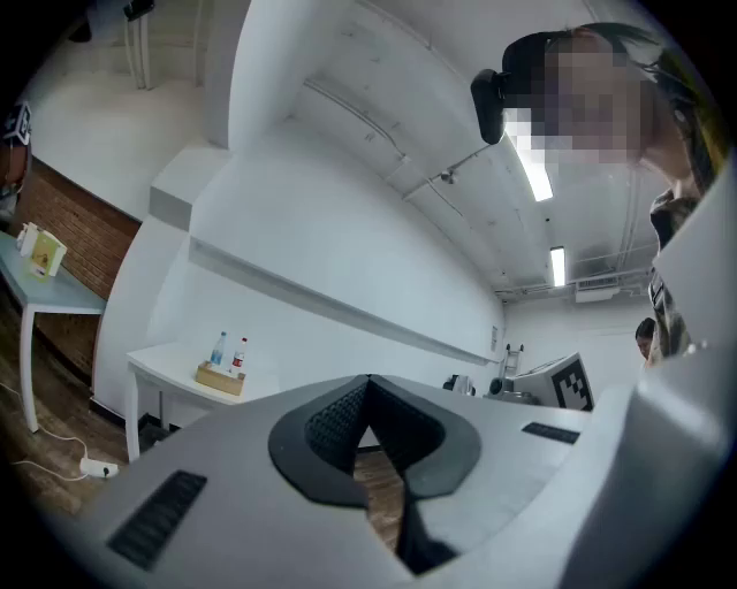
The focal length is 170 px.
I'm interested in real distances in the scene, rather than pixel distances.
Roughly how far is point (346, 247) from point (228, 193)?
1.049 meters

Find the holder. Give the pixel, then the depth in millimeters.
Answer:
[219,377], 594 millimeters

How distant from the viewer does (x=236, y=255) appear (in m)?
0.997

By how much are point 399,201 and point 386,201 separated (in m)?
0.253

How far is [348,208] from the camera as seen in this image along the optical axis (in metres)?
1.597

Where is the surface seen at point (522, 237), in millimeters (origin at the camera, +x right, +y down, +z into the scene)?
(2527, -897, 2219)

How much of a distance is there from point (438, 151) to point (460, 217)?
1043 millimetres

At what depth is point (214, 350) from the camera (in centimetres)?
78.9

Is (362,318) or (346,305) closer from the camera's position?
(346,305)

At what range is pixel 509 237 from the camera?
2.327 meters

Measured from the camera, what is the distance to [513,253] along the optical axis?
102.15 inches

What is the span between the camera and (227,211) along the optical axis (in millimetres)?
983

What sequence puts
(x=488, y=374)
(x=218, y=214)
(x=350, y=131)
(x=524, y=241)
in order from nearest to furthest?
(x=218, y=214) < (x=350, y=131) < (x=524, y=241) < (x=488, y=374)

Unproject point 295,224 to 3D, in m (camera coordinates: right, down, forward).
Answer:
(-0.570, -0.536, 1.271)

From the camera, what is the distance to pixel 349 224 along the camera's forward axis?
156.9cm

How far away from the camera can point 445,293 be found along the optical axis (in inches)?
90.44

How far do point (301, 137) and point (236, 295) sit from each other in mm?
1716

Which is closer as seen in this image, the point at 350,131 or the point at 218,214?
the point at 218,214
